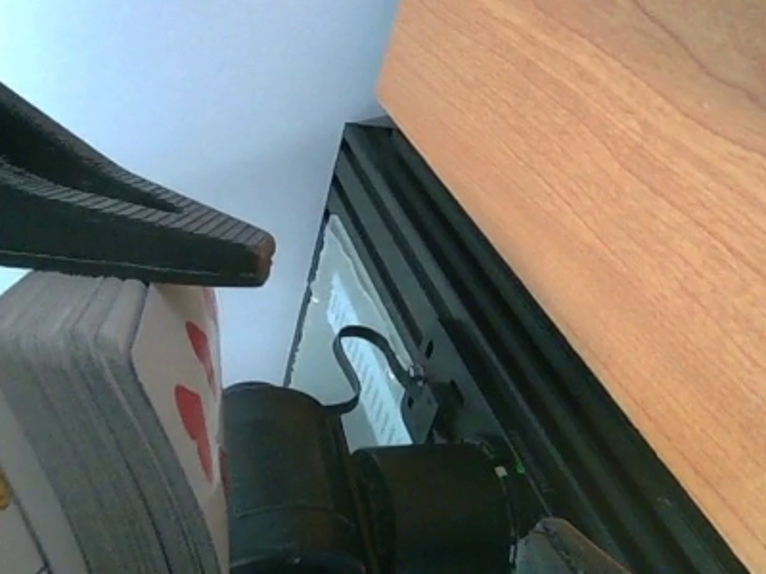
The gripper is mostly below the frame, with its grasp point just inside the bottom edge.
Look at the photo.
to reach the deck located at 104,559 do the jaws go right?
no
